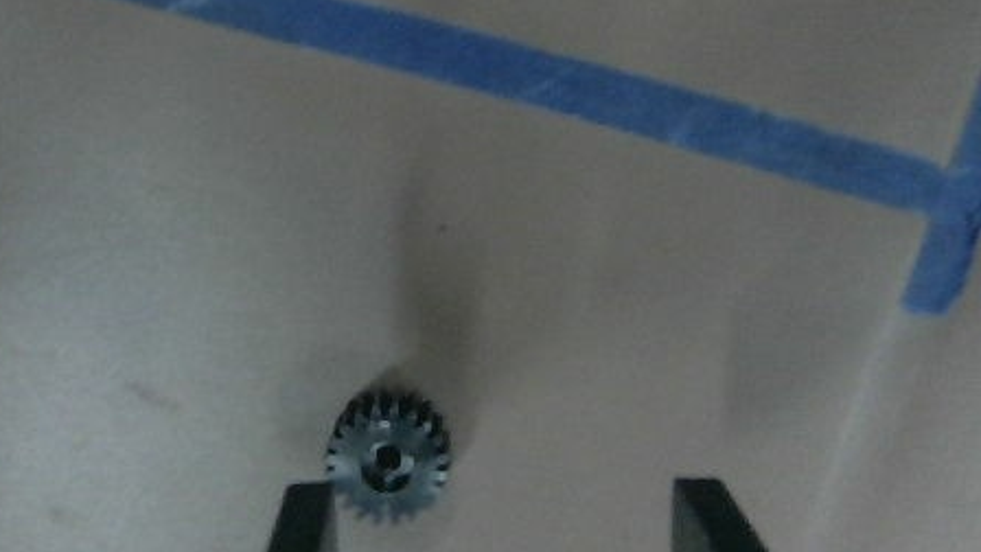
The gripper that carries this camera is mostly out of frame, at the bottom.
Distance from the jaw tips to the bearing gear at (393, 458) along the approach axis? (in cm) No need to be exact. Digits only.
3
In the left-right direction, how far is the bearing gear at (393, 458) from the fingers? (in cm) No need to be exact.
2 left
